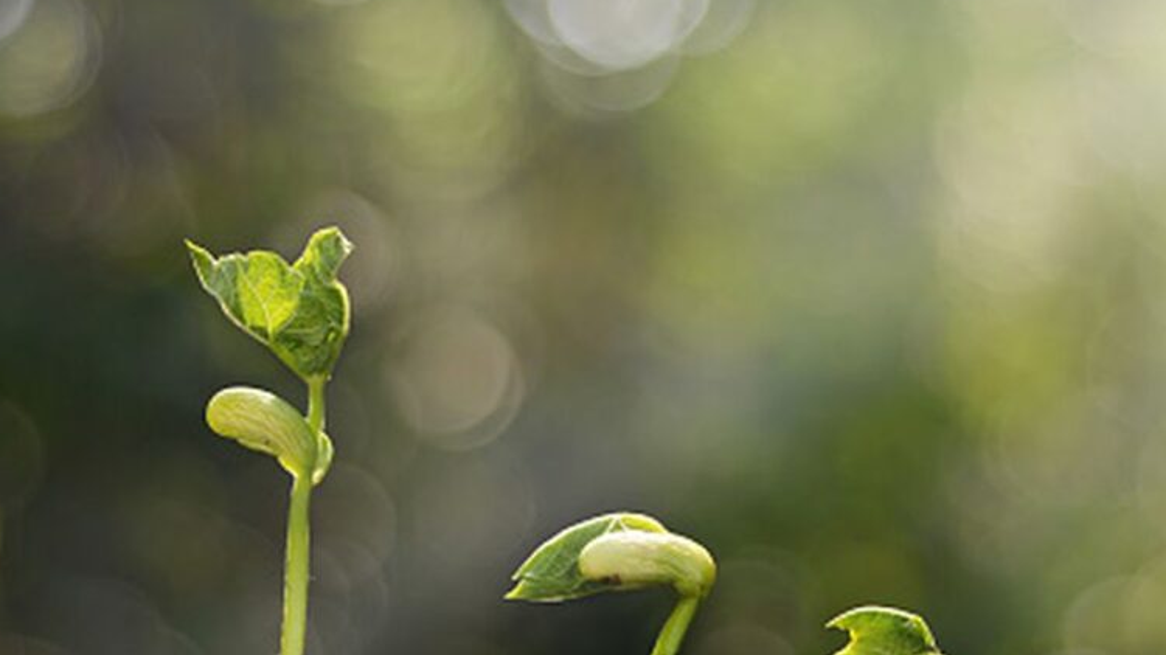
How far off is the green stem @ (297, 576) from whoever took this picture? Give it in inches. 18.5 in
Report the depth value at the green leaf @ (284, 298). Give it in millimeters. 457 mm
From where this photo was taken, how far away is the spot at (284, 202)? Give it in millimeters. 616 mm
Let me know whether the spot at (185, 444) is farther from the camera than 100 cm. No
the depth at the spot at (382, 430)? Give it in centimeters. 61.2 cm
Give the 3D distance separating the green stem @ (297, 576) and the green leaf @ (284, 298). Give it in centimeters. 5.5 cm
